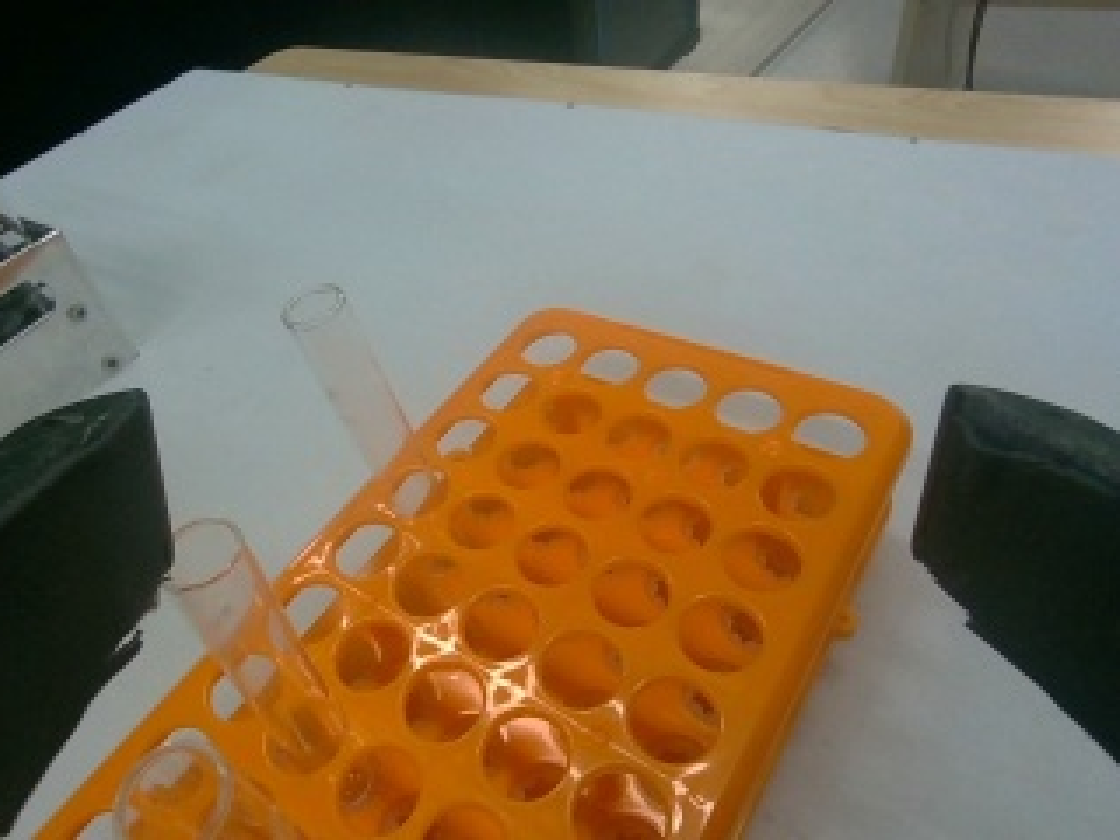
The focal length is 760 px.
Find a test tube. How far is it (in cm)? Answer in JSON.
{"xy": [320, 316], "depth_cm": 16.8}
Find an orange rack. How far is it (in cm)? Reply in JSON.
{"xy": [575, 586], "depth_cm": 18.4}
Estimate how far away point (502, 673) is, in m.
0.17
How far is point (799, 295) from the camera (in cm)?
31.6
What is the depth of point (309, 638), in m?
0.19
